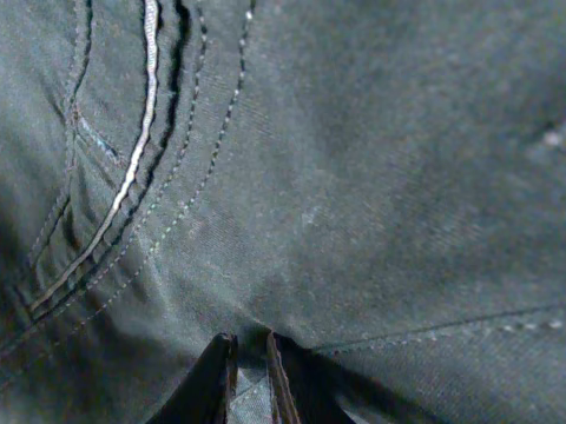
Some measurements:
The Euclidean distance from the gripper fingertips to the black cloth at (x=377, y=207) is 47 millimetres.
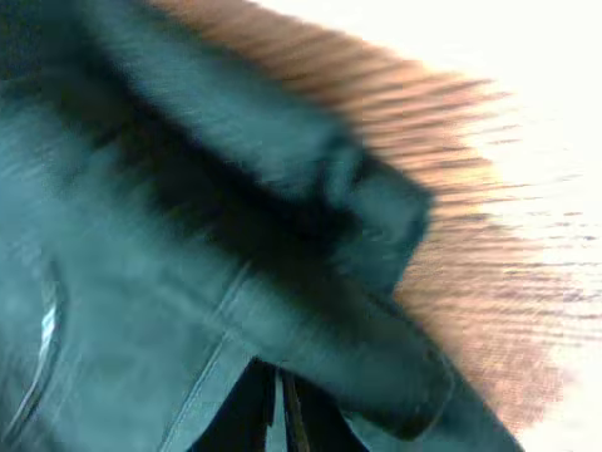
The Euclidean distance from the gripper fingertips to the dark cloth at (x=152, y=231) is 51 millimetres.
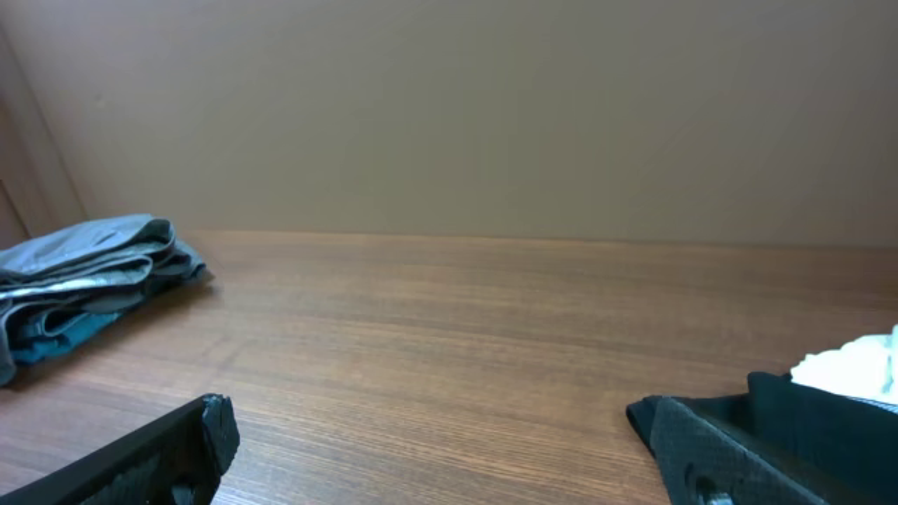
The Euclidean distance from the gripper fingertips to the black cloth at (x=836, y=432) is 304 millimetres.
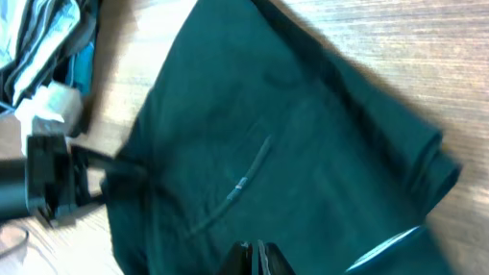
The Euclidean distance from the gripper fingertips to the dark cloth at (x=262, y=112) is 169 millimetres.
